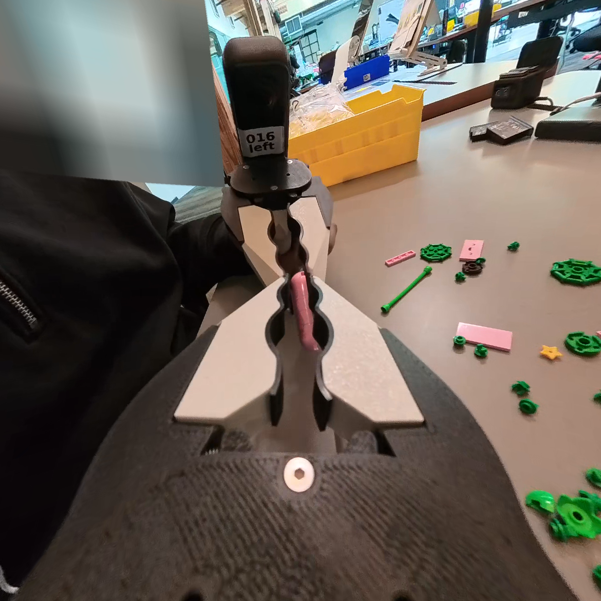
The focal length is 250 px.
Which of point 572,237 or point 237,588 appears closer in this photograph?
point 237,588

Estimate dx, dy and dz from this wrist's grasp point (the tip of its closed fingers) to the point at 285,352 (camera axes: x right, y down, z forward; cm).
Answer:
(-1.4, 6.2, 7.8)

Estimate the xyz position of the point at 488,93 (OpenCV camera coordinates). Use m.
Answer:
(0.466, -0.513, 0.624)

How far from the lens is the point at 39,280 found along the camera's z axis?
184 mm

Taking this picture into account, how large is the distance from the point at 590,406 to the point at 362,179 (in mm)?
448

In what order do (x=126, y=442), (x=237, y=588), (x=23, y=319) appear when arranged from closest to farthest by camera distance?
(x=237, y=588)
(x=126, y=442)
(x=23, y=319)

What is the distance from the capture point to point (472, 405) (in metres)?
0.15

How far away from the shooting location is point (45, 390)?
0.17 metres

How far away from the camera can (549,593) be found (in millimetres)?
40

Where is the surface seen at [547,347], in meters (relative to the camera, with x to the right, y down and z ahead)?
(0.159, 0.030, 0.162)

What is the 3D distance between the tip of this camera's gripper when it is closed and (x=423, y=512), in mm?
122

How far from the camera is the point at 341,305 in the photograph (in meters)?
0.11

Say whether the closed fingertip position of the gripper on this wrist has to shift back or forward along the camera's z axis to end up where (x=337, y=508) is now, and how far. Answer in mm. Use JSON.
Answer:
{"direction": "back", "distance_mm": 107}

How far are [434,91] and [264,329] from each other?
96.7cm

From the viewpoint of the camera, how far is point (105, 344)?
0.21 metres

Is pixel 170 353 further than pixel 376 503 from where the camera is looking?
Yes

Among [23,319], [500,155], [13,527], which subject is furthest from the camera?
[500,155]

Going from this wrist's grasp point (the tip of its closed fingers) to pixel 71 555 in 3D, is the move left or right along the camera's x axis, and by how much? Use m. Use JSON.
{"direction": "left", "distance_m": 0.039}

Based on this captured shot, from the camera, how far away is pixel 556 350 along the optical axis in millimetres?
159

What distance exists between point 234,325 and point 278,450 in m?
0.12

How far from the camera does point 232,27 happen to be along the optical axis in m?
4.98

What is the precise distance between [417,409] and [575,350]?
0.543ft

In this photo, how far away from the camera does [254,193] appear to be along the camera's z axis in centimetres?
21.0

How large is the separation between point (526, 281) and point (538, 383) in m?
0.10

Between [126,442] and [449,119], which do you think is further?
[449,119]

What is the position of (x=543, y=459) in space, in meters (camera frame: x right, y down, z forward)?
(0.123, 0.081, 0.127)

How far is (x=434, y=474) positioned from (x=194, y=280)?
0.37m
